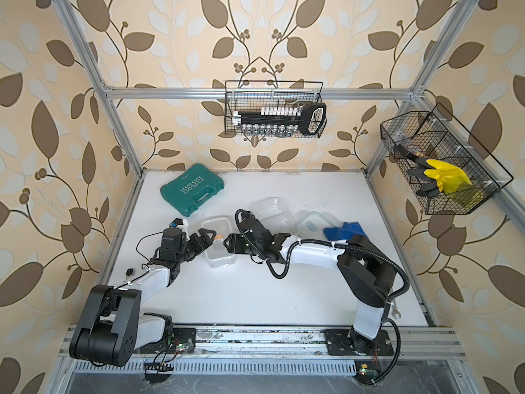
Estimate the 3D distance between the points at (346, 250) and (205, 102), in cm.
77.0
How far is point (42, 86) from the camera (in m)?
0.680
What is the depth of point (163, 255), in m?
0.709
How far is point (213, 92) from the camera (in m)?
0.938
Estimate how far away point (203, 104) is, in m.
0.988
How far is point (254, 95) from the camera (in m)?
0.928
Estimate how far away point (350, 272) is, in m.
0.474
